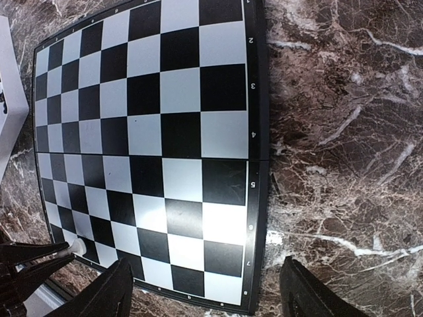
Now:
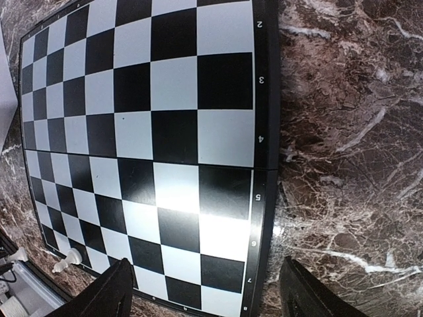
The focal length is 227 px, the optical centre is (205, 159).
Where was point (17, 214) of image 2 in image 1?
[23, 217]
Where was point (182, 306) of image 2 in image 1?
[186, 294]
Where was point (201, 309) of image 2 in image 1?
[204, 296]
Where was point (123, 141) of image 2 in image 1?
[135, 141]
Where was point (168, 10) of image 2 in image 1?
[175, 29]
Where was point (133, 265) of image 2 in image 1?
[141, 256]
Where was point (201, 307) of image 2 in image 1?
[204, 294]
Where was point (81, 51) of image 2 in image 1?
[96, 62]
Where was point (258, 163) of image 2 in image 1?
[251, 155]
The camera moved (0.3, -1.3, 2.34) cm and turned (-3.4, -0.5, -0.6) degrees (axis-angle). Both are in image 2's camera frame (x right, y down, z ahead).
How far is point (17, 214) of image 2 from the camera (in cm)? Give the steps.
Match in image 1: (23, 217)
Lens distortion: too large to triangulate
Depth ≈ 29.7 cm
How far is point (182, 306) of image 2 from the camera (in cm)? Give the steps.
Match in image 1: (186, 294)
Lens distortion: too large to triangulate
Depth ≈ 16.8 cm
